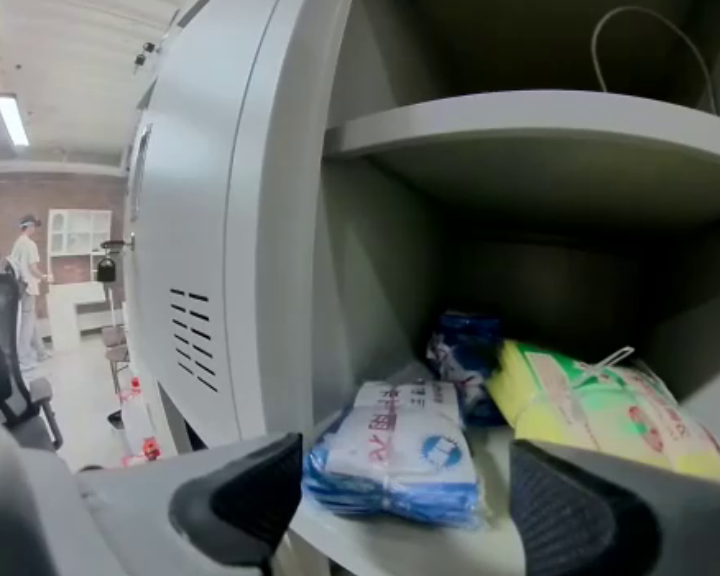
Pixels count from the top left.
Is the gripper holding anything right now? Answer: no, jaws are empty
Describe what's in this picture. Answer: An open gripper faces an open grey locker with plastic-wrapped blue and white and yellow-green packages on a shelf, with a person standing in the room at far left.
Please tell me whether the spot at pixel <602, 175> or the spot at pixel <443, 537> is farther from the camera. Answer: The spot at pixel <602, 175>.
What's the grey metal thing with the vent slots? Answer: a locker door
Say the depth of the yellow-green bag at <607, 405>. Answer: 87 millimetres.
